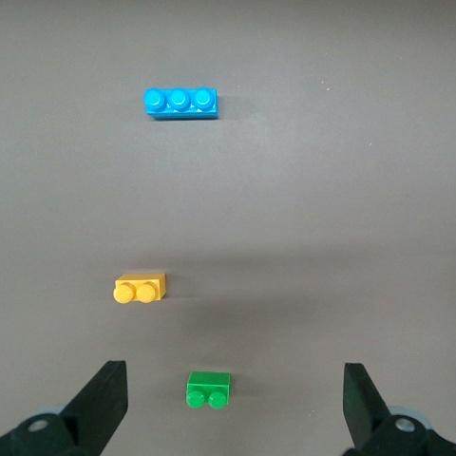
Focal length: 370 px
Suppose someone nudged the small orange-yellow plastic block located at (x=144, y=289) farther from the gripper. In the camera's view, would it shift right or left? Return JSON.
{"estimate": "left"}
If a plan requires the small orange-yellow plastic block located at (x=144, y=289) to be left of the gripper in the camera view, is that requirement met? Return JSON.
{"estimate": "yes"}
